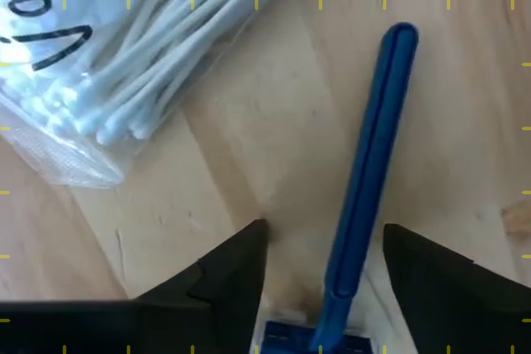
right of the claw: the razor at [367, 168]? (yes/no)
Yes.

